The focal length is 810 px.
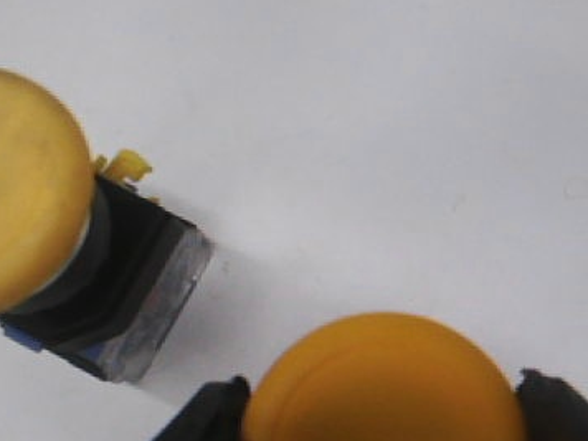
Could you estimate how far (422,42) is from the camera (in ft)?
0.661

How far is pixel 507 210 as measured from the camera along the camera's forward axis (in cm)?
18.7

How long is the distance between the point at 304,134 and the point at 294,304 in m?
0.042

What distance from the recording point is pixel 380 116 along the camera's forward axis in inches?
7.77

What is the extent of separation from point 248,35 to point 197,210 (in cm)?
4.7

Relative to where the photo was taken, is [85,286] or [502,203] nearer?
[85,286]

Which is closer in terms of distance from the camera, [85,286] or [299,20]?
[85,286]

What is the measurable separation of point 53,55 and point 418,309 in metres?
0.111

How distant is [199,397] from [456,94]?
4.45 inches

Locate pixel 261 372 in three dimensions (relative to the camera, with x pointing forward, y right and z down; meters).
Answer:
(0.184, -0.007, 0.034)

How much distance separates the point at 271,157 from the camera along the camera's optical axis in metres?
0.198

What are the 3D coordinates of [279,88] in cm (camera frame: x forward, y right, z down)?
(20.3, -0.3, -3.3)

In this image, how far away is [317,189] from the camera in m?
0.194

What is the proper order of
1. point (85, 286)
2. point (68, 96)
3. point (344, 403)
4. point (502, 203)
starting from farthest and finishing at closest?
point (68, 96) → point (502, 203) → point (85, 286) → point (344, 403)

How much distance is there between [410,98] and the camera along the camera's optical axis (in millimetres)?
198

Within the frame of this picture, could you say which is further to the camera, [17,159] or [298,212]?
[298,212]

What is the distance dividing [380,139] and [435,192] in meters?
0.019

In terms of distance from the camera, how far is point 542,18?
0.654ft

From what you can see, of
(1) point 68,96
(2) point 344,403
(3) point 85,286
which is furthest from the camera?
(1) point 68,96

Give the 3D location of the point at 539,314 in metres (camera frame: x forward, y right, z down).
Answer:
(0.179, 0.056, 0.021)

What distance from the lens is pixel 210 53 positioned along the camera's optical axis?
0.208 m

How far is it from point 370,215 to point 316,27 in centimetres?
5.1

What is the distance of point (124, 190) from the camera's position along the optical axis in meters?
0.158
